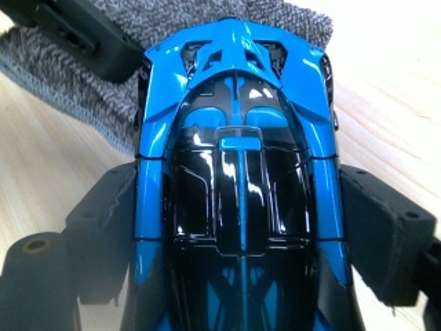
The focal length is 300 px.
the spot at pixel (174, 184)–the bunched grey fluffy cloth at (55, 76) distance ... 95mm.
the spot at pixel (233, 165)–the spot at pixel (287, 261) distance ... 29mm.
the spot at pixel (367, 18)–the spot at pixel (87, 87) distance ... 255mm.
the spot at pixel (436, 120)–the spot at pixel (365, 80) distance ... 56mm.
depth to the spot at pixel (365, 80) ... 237mm.
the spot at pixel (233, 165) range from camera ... 80mm.
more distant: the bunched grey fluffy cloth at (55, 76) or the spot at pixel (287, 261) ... The bunched grey fluffy cloth at (55, 76).
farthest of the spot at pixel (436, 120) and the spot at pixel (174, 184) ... The spot at pixel (436, 120).
